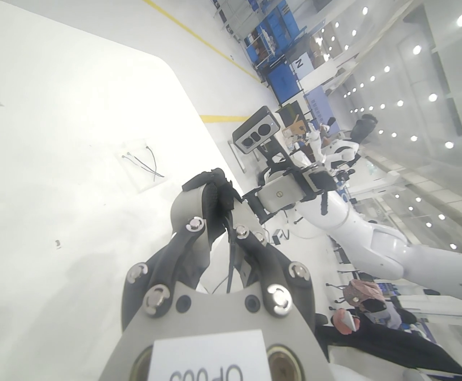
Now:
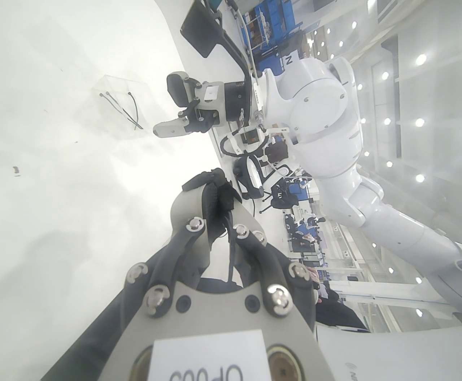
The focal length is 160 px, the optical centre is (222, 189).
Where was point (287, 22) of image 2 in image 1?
[290, 30]
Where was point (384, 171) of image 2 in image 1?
[444, 154]
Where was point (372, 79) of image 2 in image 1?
[401, 58]
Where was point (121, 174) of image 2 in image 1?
[145, 224]
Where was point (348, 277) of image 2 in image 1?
[425, 291]
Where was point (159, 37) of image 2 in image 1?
[169, 89]
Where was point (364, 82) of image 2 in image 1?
[392, 63]
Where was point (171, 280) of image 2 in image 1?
on the gripper
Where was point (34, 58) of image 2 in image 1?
[69, 144]
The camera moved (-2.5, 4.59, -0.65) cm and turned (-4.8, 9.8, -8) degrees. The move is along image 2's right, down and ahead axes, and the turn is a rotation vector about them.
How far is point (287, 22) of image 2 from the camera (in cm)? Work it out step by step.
Same point in image 1: (290, 30)
Lens distortion: small
With the camera's turn undone = (290, 30) rotated by (4.8, -9.8, 8) degrees = (286, 23)
Shift in x = 286 - 287 = -1 px, too small to triangulate
Estimated depth: about 430.1 cm
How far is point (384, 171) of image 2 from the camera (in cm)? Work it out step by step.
Same point in image 1: (444, 154)
Lens distortion: small
With the camera's turn undone = (444, 154) rotated by (4.8, -9.8, 8) degrees = (384, 172)
Shift in y = 172 - 171 = 1 px, too small to triangulate
Estimated depth: about 517.5 cm
